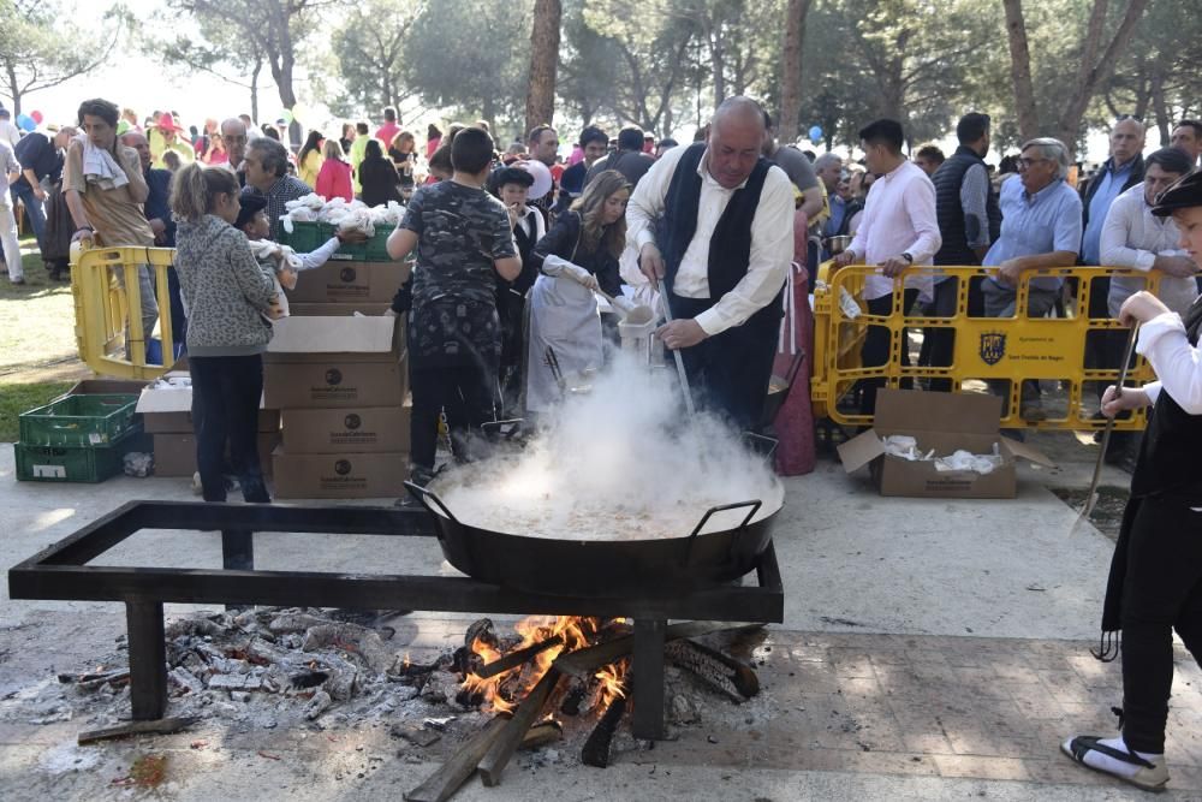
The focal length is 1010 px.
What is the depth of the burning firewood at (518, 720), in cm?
315.2
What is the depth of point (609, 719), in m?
3.21
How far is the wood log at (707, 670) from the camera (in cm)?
354.7
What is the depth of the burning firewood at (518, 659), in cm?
346.5
